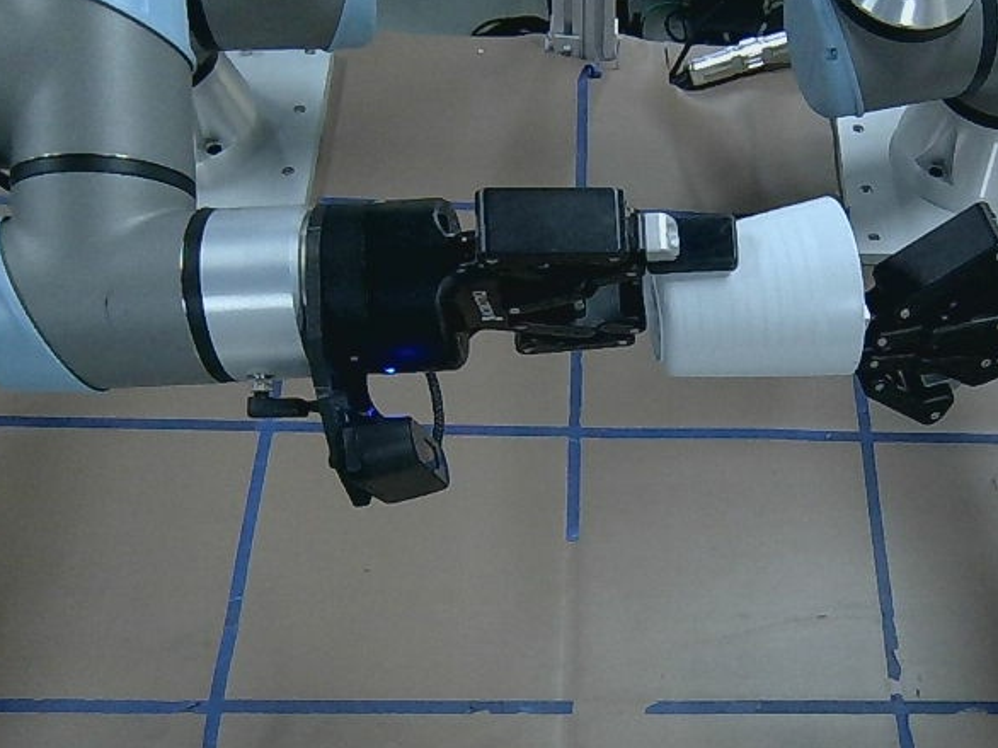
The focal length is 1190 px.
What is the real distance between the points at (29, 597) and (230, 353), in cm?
48.0
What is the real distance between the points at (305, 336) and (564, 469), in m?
0.453
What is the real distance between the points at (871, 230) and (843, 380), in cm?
16.7
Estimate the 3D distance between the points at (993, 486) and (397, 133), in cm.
65.0
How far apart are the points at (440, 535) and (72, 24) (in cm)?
48.0
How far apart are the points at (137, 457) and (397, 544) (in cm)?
22.5
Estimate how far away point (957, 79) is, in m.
0.959
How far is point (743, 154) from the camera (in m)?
1.129
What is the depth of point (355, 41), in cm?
97.2
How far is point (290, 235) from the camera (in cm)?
49.8
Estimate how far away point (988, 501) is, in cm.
95.3
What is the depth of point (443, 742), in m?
0.835
